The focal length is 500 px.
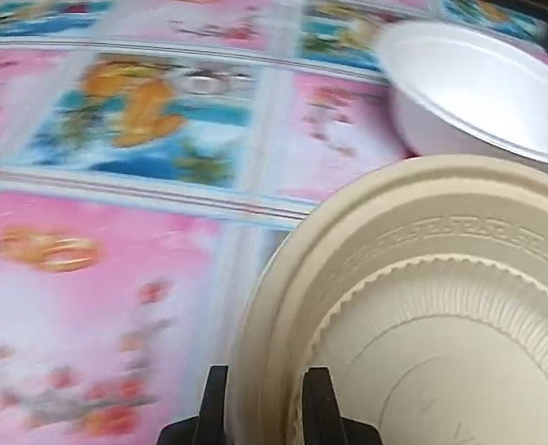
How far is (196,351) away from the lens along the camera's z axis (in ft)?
0.60

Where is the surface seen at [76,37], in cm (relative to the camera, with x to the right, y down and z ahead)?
(-14.7, -14.1, 34.0)

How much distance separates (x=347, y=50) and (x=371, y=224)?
267 millimetres

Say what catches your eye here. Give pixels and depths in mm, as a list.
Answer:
- white foam bowl (495, 100): 302 mm
- table (81, 270): 202 mm

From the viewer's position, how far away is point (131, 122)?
273 mm

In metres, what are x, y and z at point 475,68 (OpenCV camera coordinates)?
(0.132, -0.102, 0.301)

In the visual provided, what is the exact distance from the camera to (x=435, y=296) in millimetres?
148

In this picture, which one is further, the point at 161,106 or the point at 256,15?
the point at 256,15

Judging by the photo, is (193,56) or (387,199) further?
(193,56)

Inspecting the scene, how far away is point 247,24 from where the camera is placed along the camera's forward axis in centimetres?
37.2

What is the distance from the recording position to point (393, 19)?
412 mm

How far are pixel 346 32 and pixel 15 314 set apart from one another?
319mm

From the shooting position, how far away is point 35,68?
1.009 feet

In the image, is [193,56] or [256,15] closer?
[193,56]

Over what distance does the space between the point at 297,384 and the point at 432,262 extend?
0.198ft

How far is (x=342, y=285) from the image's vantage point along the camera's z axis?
131 mm

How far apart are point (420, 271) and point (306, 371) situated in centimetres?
5.4

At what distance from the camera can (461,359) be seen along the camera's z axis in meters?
0.14
